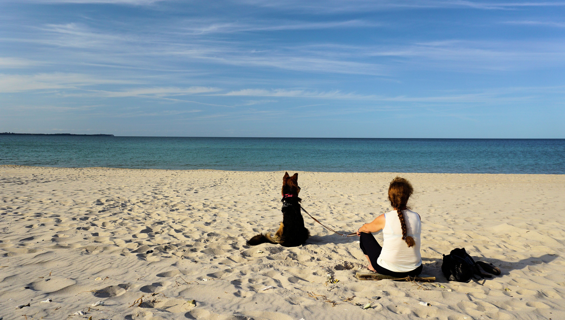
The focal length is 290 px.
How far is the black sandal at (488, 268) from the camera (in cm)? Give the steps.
Endpoints: (476, 262), (500, 273)
Physical size ~ 34.5 cm
Size in the image = sqrt((500 - 476)**2 + (273 - 262)**2) = 26 px
Depth = focal length * physical size / size in the image = 290 * 34.5 / 26 = 384.8 cm
